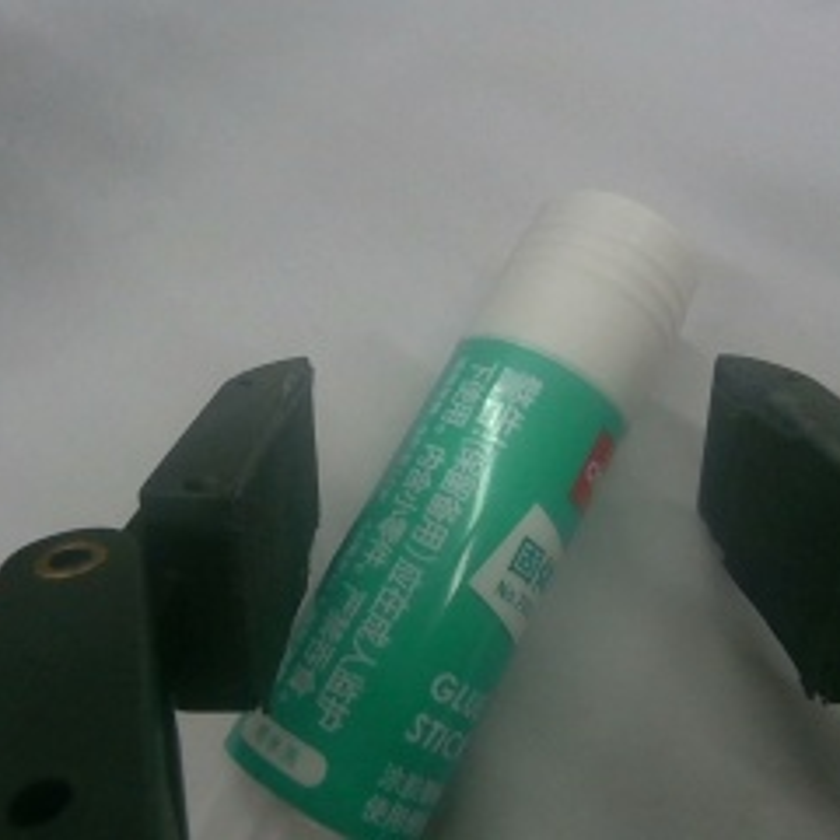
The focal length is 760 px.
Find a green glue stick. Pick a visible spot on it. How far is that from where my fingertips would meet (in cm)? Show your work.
Where the fingertips would meet: at (517, 464), depth ≈ 11.2 cm
Green glue stick: at (446, 565), depth ≈ 8.4 cm
Forward = object depth − fingertip depth = 8.4 − 11.2 = -2.8 cm
Right of the fingertips ≈ -1.0 cm
Down from the fingertips ≈ 1.0 cm
Total distance = √(forward² + right² + down²) = √((-2.8)² + (-1.0)² + 1.0²) = 3.1 cm
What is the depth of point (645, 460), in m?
0.111
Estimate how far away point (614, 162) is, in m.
0.135
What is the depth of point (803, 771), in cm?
9.2
